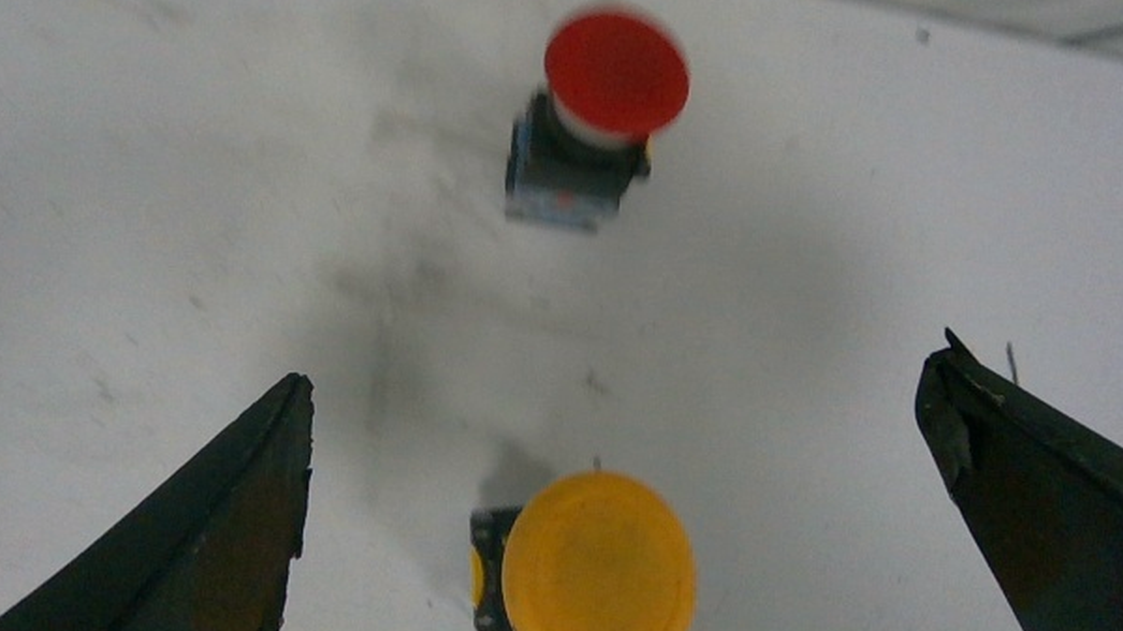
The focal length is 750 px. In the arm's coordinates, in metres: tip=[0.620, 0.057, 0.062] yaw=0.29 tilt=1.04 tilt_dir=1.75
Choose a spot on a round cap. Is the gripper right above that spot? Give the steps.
Round cap: pixel (597, 562)
Going straight down, the gripper lands at: (466, 498)
Offset right in the picture ≈ 0.016 m
Offset up in the picture ≈ -0.019 m
Picture right, in the arm's axes = (cos(yaw), sin(yaw)) = (cos(0.29), sin(0.29)) = (0.958, 0.286)
Picture up, in the arm's axes = (-sin(yaw), cos(yaw)) = (-0.286, 0.958)
Move = offset right * picture right + offset up * picture up = 0.016 * (0.958, 0.286) + (-0.019) * (-0.286, 0.958) = (0.021, -0.014) m
Target = tip + move = (0.620, 0.057) + (0.021, -0.014) = (0.641, 0.043) m
Distance to move = sqrt(0.021^2 + (-0.014)^2) = 0.025 m
Lined up (within 0.02 m)? 0.025 >= 0.02, so no
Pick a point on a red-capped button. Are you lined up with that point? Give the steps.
Red-capped button: pixel (616, 75)
Going straight down, the gripper lands at: (466, 498)
Offset right in the picture ≈ 0.022 m
Offset up in the picture ≈ 0.090 m
Picture right, in the arm's axes = (cos(yaw), sin(yaw)) = (cos(0.29), sin(0.29)) = (0.958, 0.286)
Picture up, in the arm's axes = (-sin(yaw), cos(yaw)) = (-0.286, 0.958)
Move = offset right * picture right + offset up * picture up = 0.022 * (0.958, 0.286) + 0.090 * (-0.286, 0.958) = (-0.005, 0.093) m
Target = tip + move = (0.620, 0.057) + (-0.005, 0.093) = (0.615, 0.150) m
Distance to move = sqrt((-0.005)^2 + 0.093^2) = 0.093 m
Lined up (within 0.02 m)? 0.093 >= 0.02, so no
